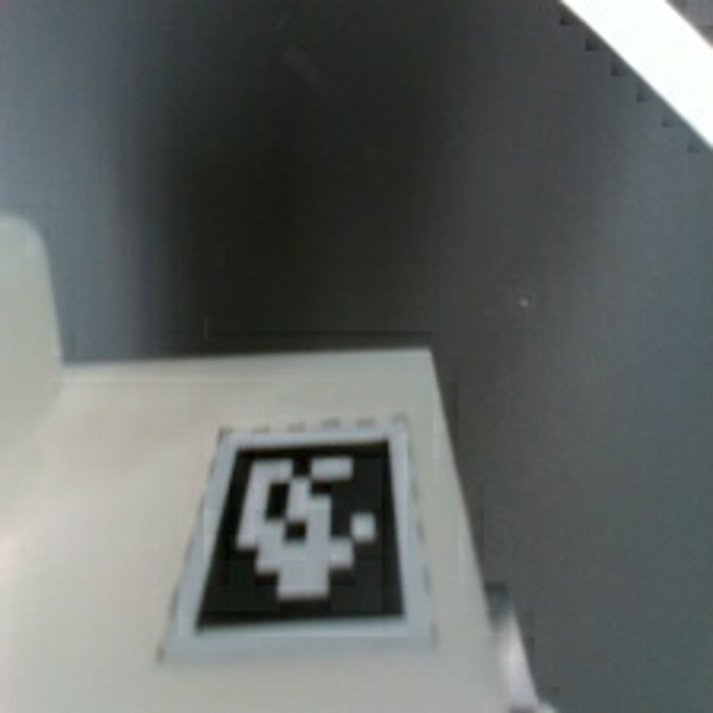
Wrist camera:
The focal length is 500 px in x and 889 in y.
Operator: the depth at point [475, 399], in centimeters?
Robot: 14 centimeters
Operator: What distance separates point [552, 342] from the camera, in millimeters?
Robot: 142 millimeters
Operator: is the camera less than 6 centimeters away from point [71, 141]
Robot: No
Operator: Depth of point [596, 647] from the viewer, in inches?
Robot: 6 inches
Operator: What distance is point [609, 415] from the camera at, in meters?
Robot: 0.15 meters
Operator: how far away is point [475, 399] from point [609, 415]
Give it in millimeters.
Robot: 40 millimeters
